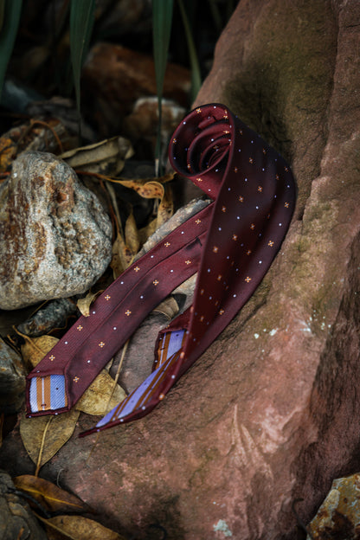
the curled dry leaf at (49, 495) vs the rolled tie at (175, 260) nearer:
The curled dry leaf.
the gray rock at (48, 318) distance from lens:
0.76m.
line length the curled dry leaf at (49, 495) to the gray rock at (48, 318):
0.19m.
